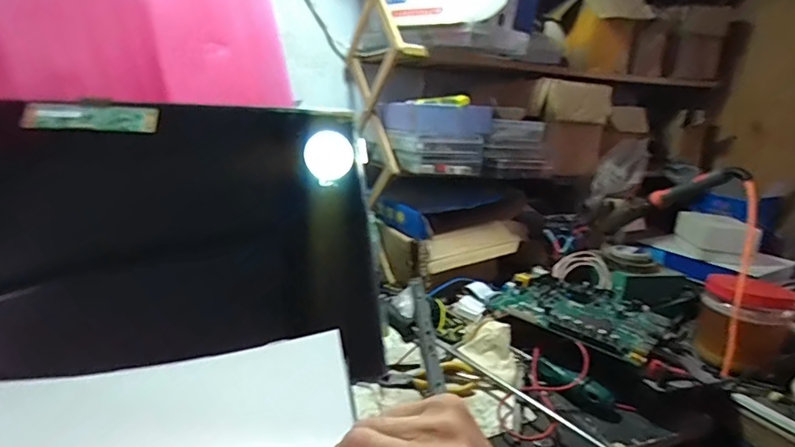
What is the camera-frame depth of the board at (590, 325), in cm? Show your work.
Opposite edges: (503, 285), (659, 342)
Actual size parallel to the image plane ~ 21.7 cm
Apparent size = sqrt((659 - 503)**2 + (342 - 285)**2) = 166 px
Focal length ~ 490 px
Depth = focal length * actual size / apparent size = 490 * 21.7 / 166 = 64.1 cm
